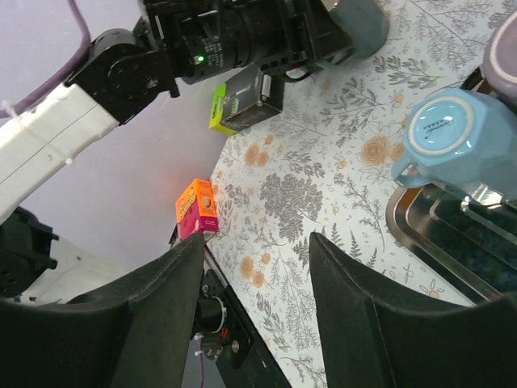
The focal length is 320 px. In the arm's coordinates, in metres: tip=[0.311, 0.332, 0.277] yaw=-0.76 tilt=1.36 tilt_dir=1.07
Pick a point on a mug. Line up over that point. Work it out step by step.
Mug: pixel (460, 137)
Spot straight below the gripper: (469, 278)
Offset right in the picture ~ 0.053 m, ignoring height (the point only appears left of the landing spot because of the viewpoint)
Offset up in the picture ~ 0.086 m
Picture right, in the arm's axes = (cos(yaw), sin(yaw)) = (cos(-0.76), sin(-0.76)) = (0.725, -0.689)
Picture up, in the arm's axes = (-sin(yaw), cos(yaw)) = (0.689, 0.725)
Move = offset right * picture right + offset up * picture up = 0.053 * (0.725, -0.689) + 0.086 * (0.689, 0.725) = (0.098, 0.026) m
Goal = tip + move = (0.311, 0.332) + (0.098, 0.026) = (0.409, 0.358) m
Distance to move = sqrt(0.098**2 + 0.026**2) = 0.101 m
Lined up before the move (within 0.02 m)? 0.101 >= 0.02, so no
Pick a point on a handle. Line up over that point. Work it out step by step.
Handle: pixel (406, 181)
Spot straight below the gripper: (469, 278)
Offset right in the picture ~ -0.026 m
Offset up in the picture ~ 0.100 m
Picture right, in the arm's axes = (cos(yaw), sin(yaw)) = (cos(-0.76), sin(-0.76)) = (0.725, -0.689)
Picture up, in the arm's axes = (-sin(yaw), cos(yaw)) = (0.689, 0.725)
Move = offset right * picture right + offset up * picture up = -0.026 * (0.725, -0.689) + 0.100 * (0.689, 0.725) = (0.050, 0.090) m
Goal = tip + move = (0.311, 0.332) + (0.050, 0.090) = (0.361, 0.422) m
Distance to move = sqrt(0.050**2 + 0.090**2) = 0.103 m
Lined up before the move (within 0.02 m)? 0.103 >= 0.02, so no
